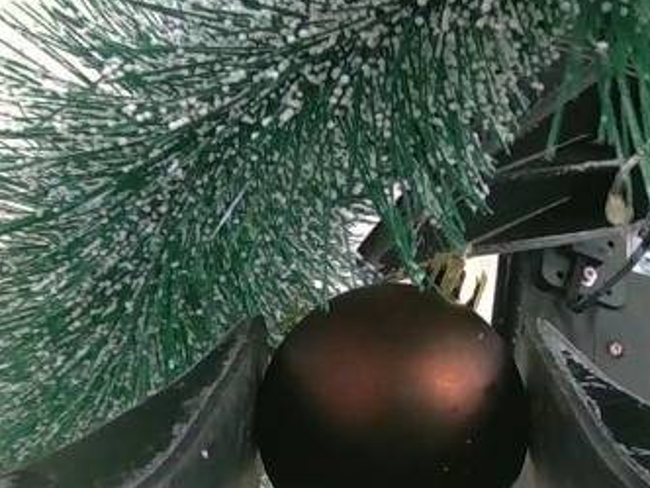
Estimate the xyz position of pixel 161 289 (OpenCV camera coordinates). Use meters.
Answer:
(-0.036, 0.010, 0.175)

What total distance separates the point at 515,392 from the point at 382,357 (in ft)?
0.081

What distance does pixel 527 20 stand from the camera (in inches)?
4.81

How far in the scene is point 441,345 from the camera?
4.87 inches

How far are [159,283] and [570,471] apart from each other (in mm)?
106

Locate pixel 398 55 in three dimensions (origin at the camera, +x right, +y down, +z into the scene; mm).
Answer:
(13, -33, 135)

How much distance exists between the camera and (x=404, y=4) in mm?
127

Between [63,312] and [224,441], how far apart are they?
10.0cm

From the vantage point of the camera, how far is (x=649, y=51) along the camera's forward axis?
0.389ft

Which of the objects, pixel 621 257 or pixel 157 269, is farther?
pixel 621 257

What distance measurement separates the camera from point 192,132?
0.490 feet

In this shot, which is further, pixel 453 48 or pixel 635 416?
pixel 453 48

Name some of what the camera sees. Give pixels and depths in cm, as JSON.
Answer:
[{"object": "bauble", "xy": [392, 420], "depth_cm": 11.8}]

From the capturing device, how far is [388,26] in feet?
0.432

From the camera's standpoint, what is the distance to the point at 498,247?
0.649 ft

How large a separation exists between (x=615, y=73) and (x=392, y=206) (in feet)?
0.164

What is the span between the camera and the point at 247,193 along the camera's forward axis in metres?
0.156

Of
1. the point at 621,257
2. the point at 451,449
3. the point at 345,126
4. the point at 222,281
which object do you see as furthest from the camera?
the point at 621,257
